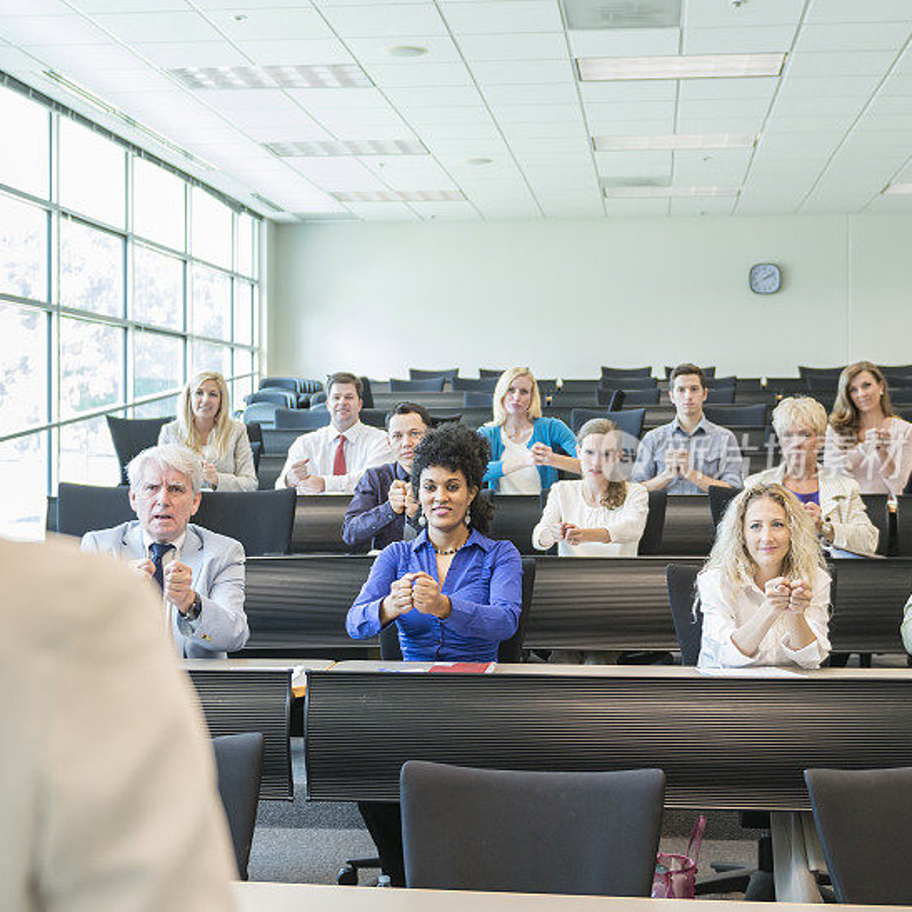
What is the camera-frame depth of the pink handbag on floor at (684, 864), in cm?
286.9
